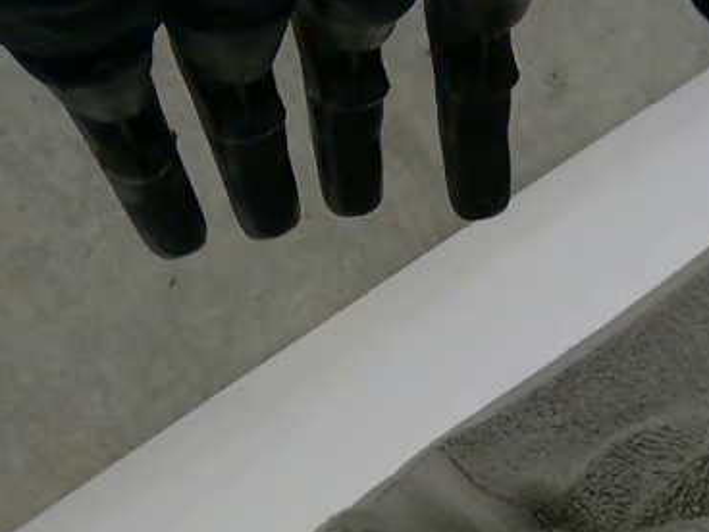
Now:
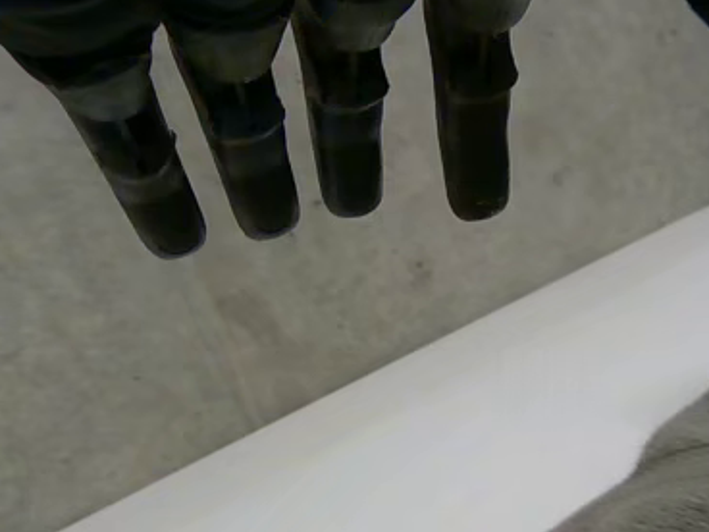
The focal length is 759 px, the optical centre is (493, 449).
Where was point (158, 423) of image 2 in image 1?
[332, 257]
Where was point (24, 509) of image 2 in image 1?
[229, 346]
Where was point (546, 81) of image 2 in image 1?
out of view
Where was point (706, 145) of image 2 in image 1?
out of view
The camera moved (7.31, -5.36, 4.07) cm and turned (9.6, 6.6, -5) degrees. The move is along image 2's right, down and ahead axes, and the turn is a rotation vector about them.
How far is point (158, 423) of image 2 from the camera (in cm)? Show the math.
Same point in image 1: (332, 257)
Lens distortion: small
Corrected for the turn = (332, 257) rotated by (-9.6, -6.6, 5) degrees = (256, 367)
Parallax in x = 256 - 158 = 98 px
Pixels from centre = 256 - 493 = -237 px
Depth = (focal length × move right - pixels from centre × move ahead) / parallax = (759 × 7.31 - (-237) × 4.07) / 98 = (5548.29 - (-964.59)) / 98 = 6512.88 / 98 = 66.5 cm
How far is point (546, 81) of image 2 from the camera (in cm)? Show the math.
Same point in image 1: out of view, so can't triangulate
Estimated depth ≈ 81.6 cm
